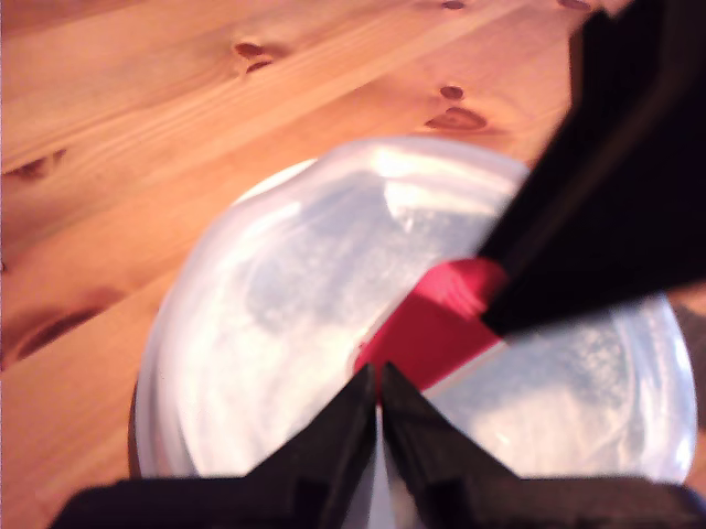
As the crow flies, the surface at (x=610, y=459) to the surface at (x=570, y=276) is 120 millimeters.
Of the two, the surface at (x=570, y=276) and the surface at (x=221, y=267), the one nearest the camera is the surface at (x=570, y=276).
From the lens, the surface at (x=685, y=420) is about 193 millimeters away.
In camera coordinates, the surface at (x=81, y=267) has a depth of 215 millimeters.
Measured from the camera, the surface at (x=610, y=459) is 188 millimeters away.
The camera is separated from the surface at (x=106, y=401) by 186 millimeters.
